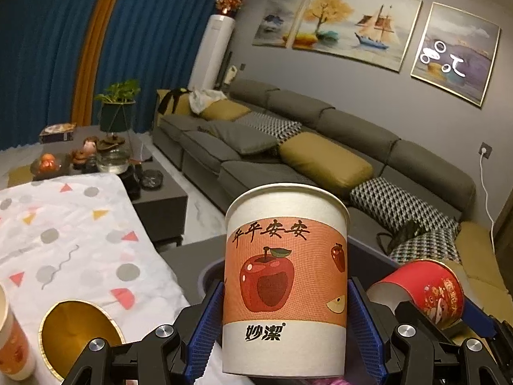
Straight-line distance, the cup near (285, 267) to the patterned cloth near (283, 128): 1.85 m.
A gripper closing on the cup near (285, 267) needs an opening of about 0.05 m.
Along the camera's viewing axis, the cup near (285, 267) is 0.09 m out.
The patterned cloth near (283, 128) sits 1.79 m from the camera.
